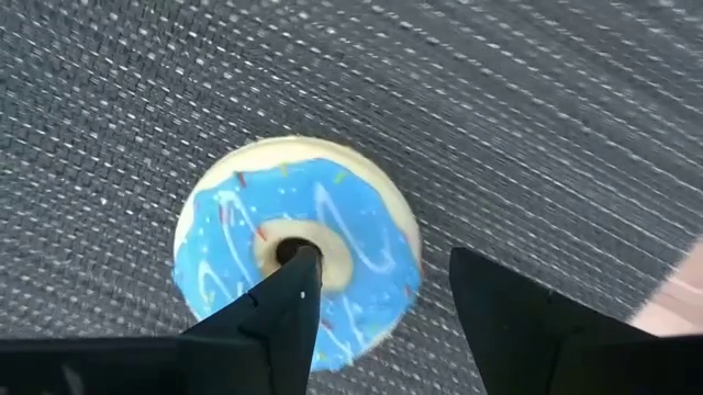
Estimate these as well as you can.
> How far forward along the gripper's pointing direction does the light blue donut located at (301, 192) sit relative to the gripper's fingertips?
about 0.009 metres
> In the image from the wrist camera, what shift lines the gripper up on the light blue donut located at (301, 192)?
left: 0.026 metres, up: 0.019 metres
